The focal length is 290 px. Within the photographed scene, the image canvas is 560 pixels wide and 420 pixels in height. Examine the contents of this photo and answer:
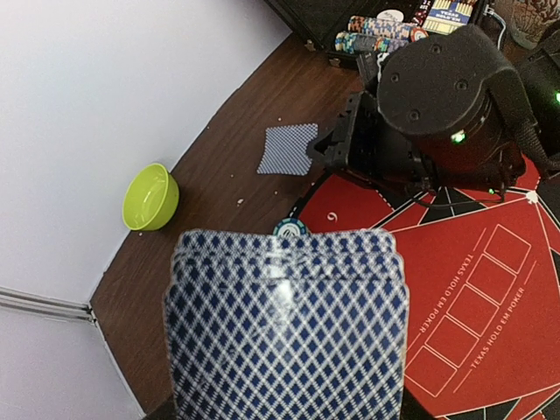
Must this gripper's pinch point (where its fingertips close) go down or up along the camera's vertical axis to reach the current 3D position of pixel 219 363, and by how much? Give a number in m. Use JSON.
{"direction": "up", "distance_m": 0.020}

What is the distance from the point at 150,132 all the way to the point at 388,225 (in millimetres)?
393

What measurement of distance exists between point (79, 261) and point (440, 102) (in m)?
0.597

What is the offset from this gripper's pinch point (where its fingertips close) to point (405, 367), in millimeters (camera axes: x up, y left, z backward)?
(-99, -118, -164)

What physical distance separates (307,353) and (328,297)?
0.014 meters

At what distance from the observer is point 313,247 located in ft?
0.222

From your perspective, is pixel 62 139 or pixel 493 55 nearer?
pixel 493 55

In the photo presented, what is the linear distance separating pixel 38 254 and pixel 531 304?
2.329ft

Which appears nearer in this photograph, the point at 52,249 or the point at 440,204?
the point at 440,204

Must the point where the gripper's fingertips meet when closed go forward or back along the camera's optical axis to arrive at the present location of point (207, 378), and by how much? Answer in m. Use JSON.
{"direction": "back", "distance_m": 0.036}

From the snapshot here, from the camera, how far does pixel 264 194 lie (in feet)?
1.287

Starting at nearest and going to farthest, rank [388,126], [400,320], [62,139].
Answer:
[400,320], [388,126], [62,139]

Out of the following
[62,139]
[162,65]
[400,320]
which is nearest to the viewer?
[400,320]

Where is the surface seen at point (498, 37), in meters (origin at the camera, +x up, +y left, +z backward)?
(0.279, -0.322, -0.314)

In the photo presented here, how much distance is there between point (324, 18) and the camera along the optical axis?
1.274 feet

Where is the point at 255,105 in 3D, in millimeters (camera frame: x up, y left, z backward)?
(187, 56, -461)

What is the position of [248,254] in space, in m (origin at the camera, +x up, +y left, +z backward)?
(-0.008, 0.009, -0.066)

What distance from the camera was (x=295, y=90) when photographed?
43.5 cm

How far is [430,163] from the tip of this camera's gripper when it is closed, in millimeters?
166

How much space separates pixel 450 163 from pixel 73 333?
0.655 m

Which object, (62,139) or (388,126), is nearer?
(388,126)

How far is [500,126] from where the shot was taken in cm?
12.0

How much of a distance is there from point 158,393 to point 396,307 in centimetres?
44.0

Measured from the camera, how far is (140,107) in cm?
40.6

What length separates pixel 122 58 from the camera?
340 mm

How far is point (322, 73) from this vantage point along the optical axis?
0.427 m

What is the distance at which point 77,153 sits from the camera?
370 mm
